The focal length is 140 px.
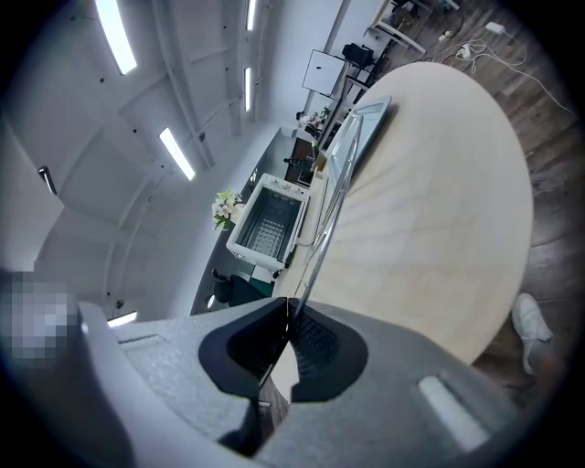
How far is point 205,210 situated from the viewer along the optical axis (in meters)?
3.25

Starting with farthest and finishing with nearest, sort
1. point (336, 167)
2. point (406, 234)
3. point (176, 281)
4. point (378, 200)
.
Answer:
point (176, 281) > point (336, 167) > point (378, 200) > point (406, 234)

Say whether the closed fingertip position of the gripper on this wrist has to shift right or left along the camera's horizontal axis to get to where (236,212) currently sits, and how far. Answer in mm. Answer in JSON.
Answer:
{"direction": "left", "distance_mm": 264}

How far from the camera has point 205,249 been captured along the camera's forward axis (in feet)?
10.01

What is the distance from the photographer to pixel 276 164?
495.2 centimetres

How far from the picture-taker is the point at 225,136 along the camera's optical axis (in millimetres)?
3568

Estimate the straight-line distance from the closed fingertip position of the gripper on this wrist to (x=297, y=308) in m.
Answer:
0.02

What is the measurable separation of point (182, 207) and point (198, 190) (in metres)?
0.64

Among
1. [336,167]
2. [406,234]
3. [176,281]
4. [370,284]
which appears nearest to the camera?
[406,234]

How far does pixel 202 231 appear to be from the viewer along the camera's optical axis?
3.12m

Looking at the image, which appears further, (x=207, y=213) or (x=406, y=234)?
(x=207, y=213)

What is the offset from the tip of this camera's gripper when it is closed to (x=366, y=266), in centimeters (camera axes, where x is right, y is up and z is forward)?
(9.5, 1.1, 3.9)

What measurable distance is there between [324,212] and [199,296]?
3.94m

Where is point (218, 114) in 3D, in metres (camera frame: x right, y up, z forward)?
(-1.889, 3.073, 2.780)

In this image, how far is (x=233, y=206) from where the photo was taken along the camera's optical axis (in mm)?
660

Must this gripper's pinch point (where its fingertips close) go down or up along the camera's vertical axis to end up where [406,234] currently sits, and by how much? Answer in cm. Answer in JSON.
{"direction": "up", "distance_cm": 4.9}

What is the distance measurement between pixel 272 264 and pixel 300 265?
0.17 meters

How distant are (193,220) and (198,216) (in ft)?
0.60

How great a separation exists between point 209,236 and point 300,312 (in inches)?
144.16

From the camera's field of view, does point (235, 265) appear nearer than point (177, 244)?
No

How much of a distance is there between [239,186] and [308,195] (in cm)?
350.1

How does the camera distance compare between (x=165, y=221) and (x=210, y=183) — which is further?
(x=210, y=183)

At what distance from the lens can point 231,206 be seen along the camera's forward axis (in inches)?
25.61

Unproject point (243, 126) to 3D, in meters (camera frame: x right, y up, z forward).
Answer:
(-1.592, 3.556, 3.943)

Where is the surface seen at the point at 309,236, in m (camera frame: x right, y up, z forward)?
(0.062, -0.019, 0.443)

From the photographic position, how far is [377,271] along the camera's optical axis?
0.12 meters

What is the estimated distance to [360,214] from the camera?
19.7cm
